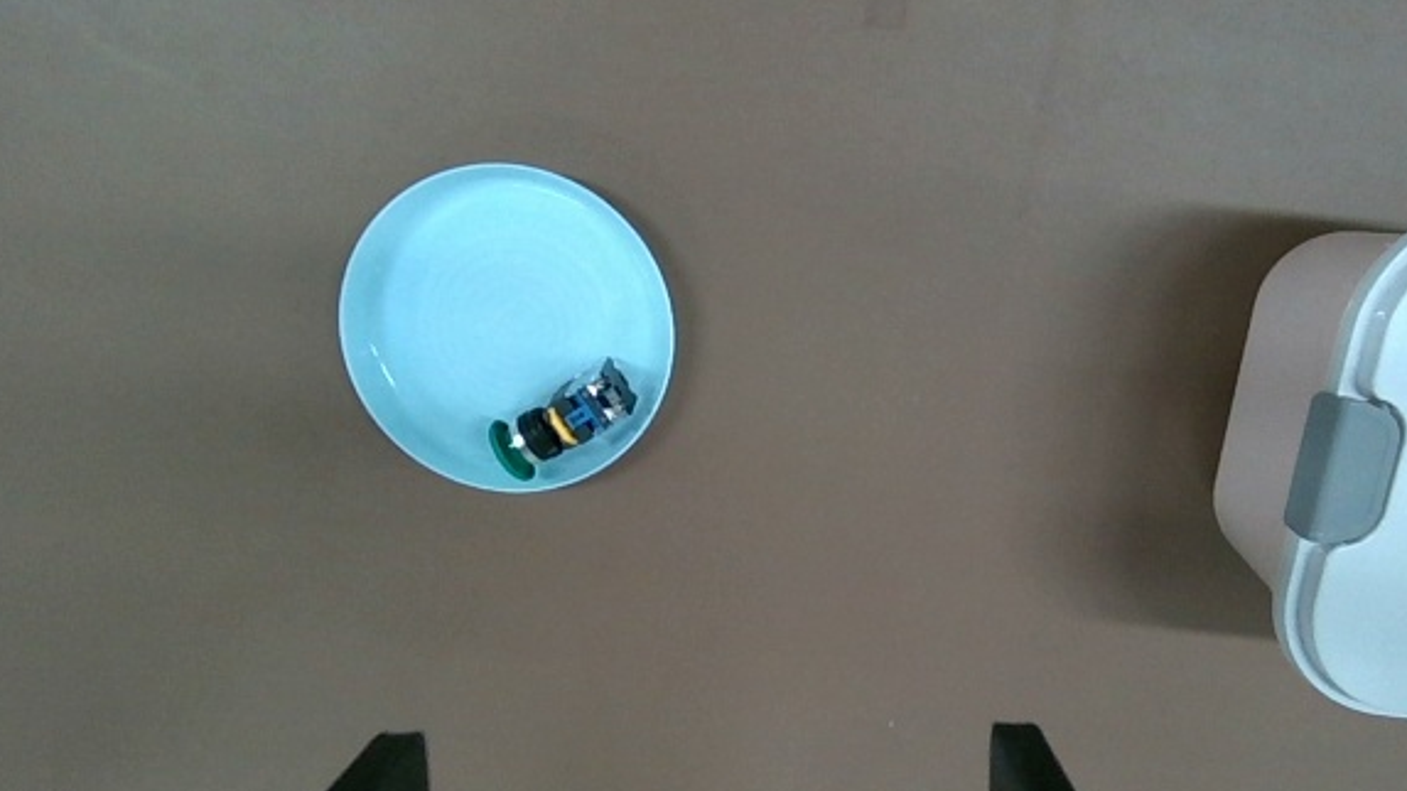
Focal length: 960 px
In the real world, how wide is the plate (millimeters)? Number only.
186
